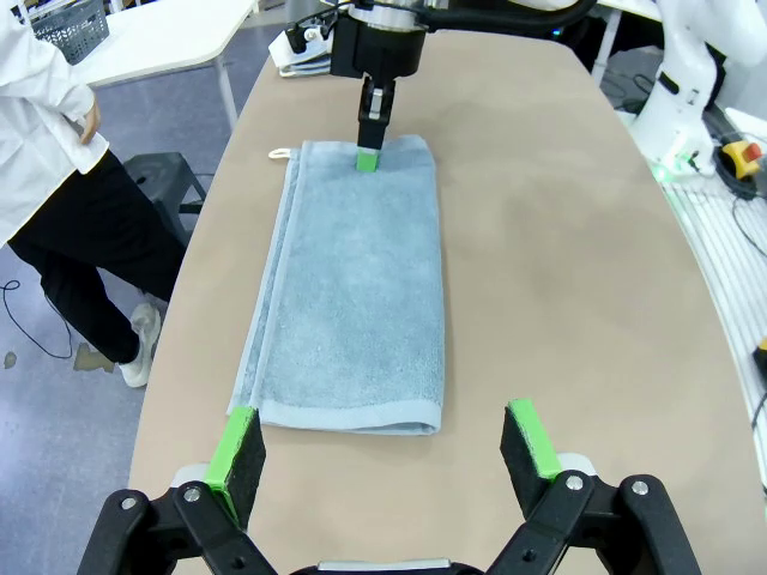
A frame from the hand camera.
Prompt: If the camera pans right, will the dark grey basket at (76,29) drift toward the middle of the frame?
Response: no

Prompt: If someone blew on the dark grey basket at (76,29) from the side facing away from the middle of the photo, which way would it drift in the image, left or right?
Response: right

